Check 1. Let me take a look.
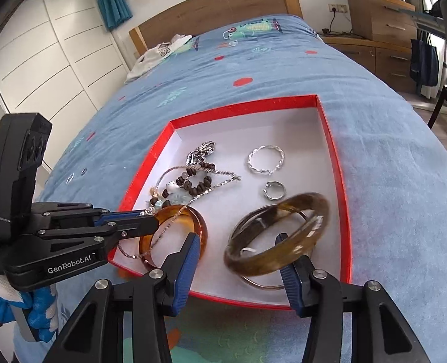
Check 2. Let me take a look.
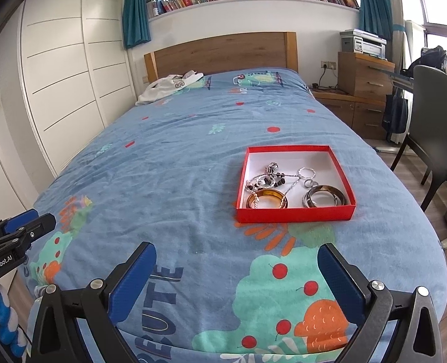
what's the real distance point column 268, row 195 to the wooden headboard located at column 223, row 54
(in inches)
69.5 inches.
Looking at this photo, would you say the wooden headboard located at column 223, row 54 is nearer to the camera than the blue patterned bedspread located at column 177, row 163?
No.
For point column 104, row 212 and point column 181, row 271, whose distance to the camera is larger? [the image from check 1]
Point column 104, row 212.
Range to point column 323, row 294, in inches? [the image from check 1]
2.2 inches.
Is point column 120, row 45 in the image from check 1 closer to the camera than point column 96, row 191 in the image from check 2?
No.
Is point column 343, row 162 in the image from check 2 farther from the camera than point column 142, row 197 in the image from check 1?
Yes.
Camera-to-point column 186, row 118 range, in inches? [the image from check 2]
32.5 inches.
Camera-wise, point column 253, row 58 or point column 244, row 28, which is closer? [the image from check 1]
Point column 253, row 58.
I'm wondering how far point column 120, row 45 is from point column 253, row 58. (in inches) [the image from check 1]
75.9 inches.
